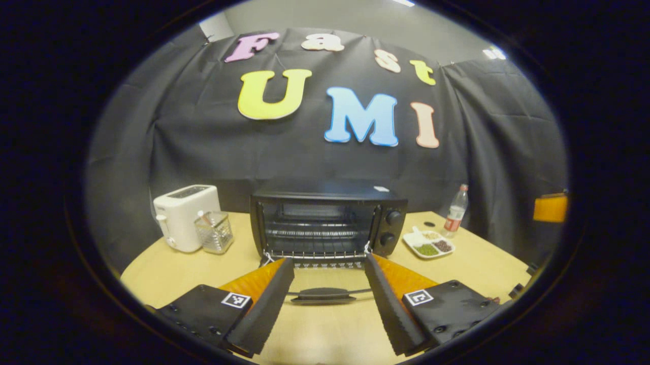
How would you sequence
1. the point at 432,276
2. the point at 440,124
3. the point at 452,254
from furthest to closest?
the point at 440,124 → the point at 452,254 → the point at 432,276

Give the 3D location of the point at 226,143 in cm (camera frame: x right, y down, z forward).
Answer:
(-44.1, -21.6, 61.0)

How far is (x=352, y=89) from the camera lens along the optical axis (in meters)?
0.666

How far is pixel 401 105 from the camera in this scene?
2.347ft

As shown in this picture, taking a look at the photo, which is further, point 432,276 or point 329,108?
point 329,108

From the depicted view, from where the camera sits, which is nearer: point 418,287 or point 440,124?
point 418,287

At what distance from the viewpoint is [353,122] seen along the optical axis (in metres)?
0.698

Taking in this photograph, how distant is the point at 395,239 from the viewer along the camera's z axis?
37.2 centimetres

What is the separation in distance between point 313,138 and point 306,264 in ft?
1.841

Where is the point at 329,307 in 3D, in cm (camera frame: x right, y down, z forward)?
(0.9, 27.5, 23.6)

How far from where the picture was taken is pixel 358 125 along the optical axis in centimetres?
70.5

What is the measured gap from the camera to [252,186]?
0.683 m

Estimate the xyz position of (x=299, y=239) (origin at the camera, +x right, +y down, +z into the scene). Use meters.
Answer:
(-0.076, 0.177, 0.450)

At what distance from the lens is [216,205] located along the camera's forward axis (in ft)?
1.591

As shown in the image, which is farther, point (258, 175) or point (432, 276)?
point (258, 175)

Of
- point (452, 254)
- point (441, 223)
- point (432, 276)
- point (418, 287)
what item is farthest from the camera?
point (441, 223)

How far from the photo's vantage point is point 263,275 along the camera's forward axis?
0.102 meters

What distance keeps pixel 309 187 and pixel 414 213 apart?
64.4 cm

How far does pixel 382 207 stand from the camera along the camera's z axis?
0.357 meters

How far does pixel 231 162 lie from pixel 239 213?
0.269 m

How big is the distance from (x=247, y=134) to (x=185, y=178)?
42.2 cm

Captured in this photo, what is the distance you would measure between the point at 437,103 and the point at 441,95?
5.00 inches

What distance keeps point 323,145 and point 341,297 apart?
64.1 cm
